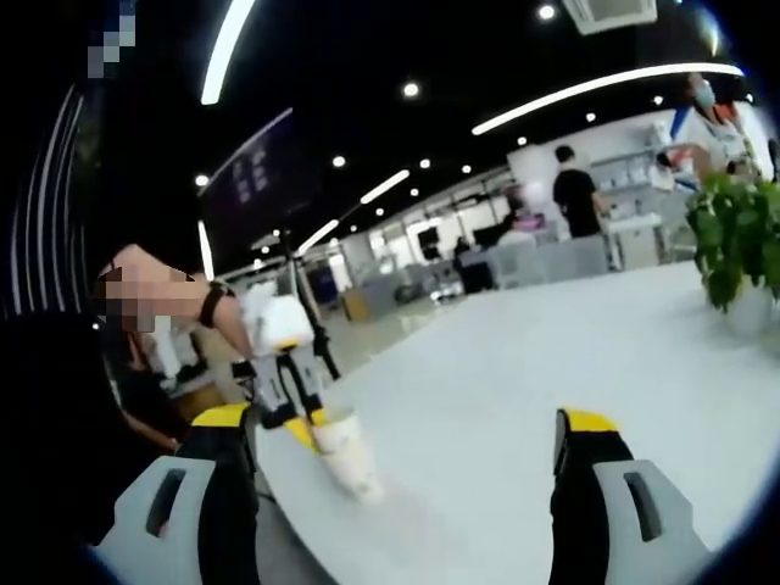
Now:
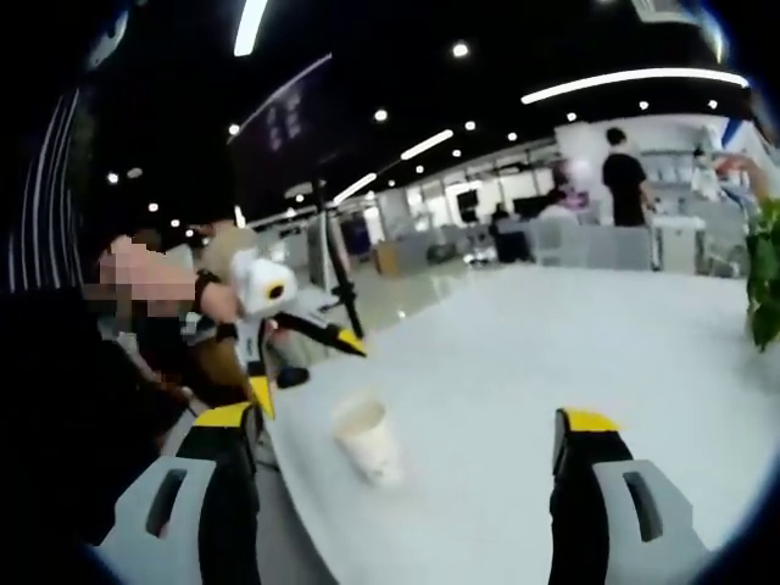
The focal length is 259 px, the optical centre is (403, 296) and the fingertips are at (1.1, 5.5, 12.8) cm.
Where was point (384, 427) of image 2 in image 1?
[363, 442]
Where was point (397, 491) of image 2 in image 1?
[384, 506]
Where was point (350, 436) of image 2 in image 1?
[332, 454]
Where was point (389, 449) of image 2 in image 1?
[370, 463]
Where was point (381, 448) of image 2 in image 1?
[361, 462]
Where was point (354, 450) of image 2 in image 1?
[337, 466]
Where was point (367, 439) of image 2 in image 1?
[347, 454]
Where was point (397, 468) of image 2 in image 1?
[381, 485]
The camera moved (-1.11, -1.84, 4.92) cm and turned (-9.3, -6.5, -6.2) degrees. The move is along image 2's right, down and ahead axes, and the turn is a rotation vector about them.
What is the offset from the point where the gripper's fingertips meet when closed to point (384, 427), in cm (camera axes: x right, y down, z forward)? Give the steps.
Same point in image 1: (363, 442)
Lens distortion: too large to triangulate
Estimated depth ≈ 26.5 cm
Right of the camera ≈ -2.2 cm
Down from the camera ≈ 14.7 cm
Offset = (right, down, depth) - fingertips = (-2.2, 14.7, 26.5) - (1.1, 5.5, 12.8) = (-3.3, 9.2, 13.7) cm
If I closed now, would that point be between the fingertips? no
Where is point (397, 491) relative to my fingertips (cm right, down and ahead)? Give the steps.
Same point in image 1: (384, 506)
Lens distortion: too large to triangulate
Estimated depth ≈ 26.1 cm
Right of the camera ≈ -0.8 cm
Down from the camera ≈ 24.8 cm
Offset = (right, down, depth) - fingertips = (-0.8, 24.8, 26.1) - (1.1, 5.5, 12.8) = (-1.9, 19.3, 13.3) cm
If I closed now, would that point be between the fingertips? no
